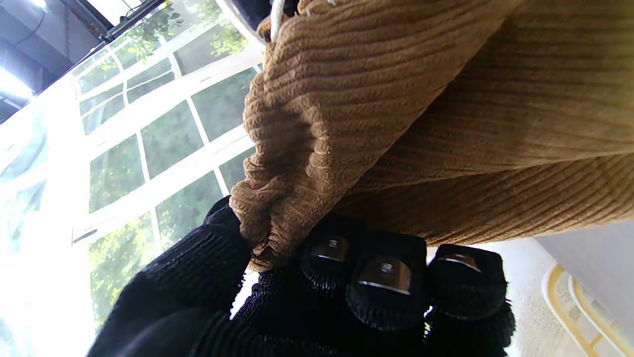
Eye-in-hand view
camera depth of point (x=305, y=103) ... 8.9 cm
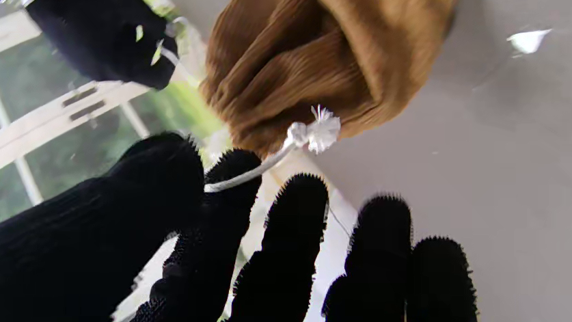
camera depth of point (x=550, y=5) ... 20.5 cm
